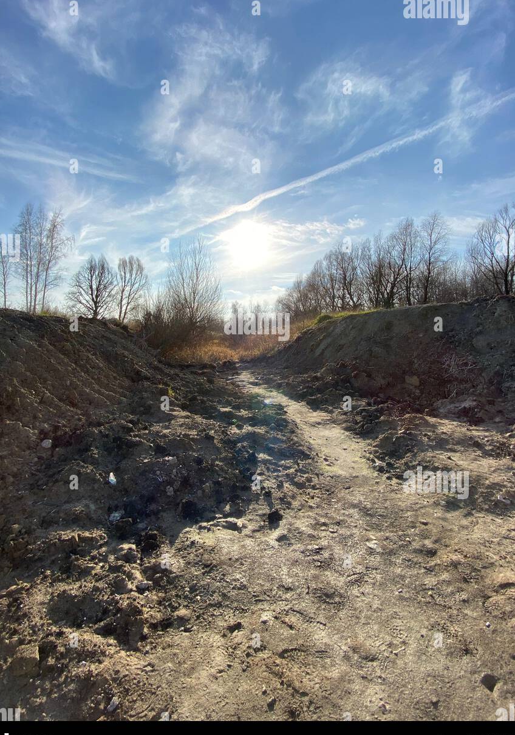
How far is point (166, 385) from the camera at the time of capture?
28.7ft

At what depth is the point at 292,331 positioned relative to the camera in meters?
24.6

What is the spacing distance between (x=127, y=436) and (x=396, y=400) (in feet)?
20.2

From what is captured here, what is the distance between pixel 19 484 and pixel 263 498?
2819 mm

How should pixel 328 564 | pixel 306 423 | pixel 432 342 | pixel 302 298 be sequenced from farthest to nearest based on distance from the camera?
pixel 302 298 > pixel 432 342 > pixel 306 423 > pixel 328 564

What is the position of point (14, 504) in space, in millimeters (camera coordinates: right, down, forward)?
(-2556, 1440, 4057)

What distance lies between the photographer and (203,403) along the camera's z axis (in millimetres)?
8160

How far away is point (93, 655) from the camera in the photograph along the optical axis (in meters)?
2.52

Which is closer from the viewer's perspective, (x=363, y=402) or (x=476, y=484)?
(x=476, y=484)

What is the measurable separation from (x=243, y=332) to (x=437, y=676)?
114 feet

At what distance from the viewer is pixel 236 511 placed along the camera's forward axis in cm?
451

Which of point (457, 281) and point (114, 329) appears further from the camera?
point (457, 281)

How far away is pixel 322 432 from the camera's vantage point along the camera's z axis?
735 centimetres

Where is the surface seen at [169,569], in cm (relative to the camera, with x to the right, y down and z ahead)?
(-78, 178, 342)

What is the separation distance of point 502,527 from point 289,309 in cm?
3877

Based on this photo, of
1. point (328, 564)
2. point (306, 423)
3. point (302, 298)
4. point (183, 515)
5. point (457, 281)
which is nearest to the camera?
point (328, 564)

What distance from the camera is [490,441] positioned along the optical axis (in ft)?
19.9

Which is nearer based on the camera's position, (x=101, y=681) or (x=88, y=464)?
(x=101, y=681)

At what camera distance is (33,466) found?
4689mm

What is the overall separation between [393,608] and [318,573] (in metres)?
0.66

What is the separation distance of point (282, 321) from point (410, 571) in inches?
1266

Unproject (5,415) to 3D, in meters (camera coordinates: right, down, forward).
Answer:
(-3.41, 0.64, 5.17)

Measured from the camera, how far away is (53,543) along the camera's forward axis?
11.6ft
